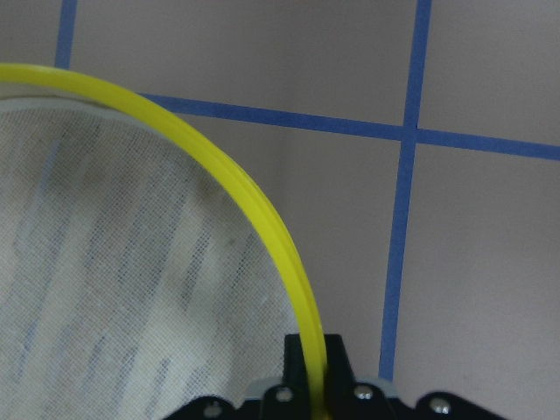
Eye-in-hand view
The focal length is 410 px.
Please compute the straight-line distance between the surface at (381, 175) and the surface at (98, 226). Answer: 183 mm
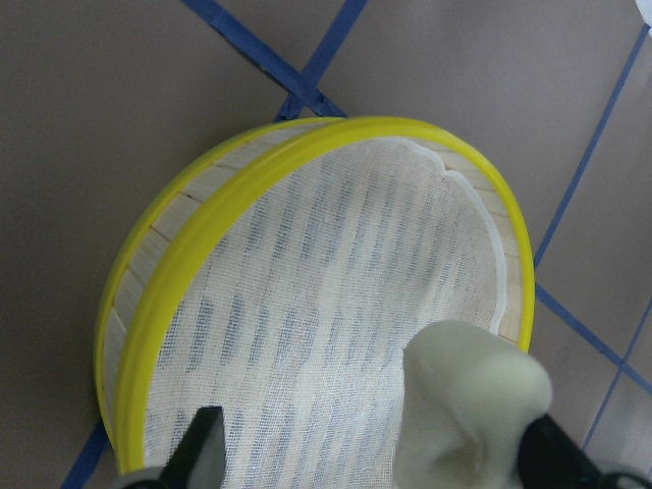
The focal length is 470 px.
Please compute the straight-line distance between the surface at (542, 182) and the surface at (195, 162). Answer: 269 mm
